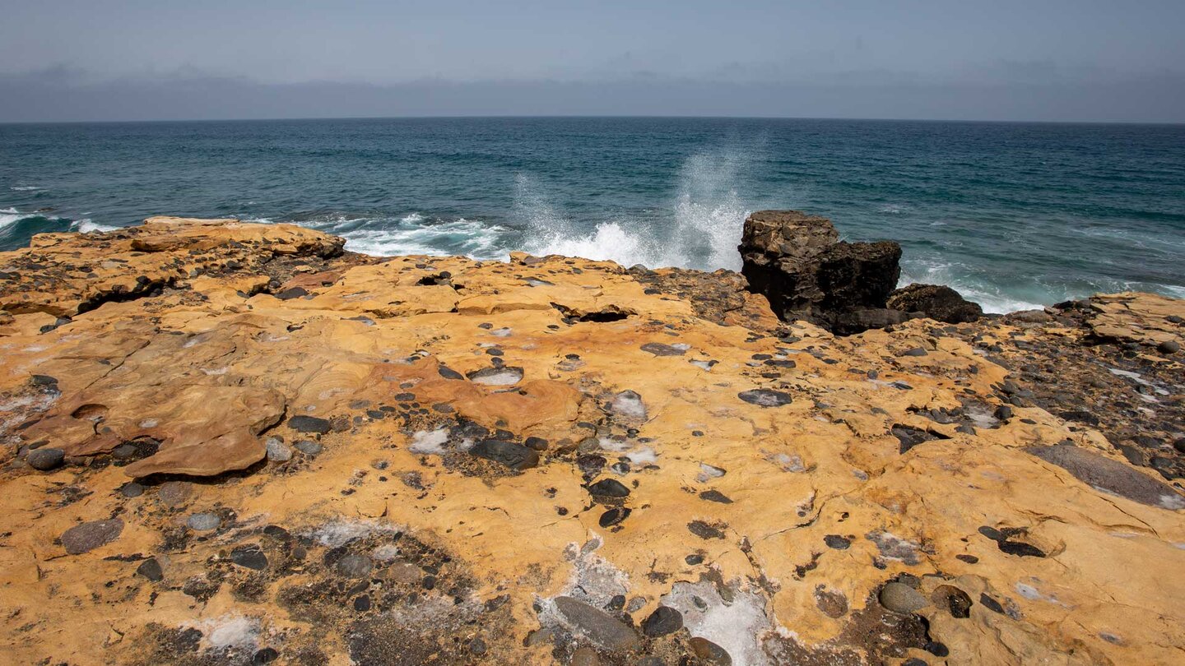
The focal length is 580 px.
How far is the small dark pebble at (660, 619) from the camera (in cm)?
259.8
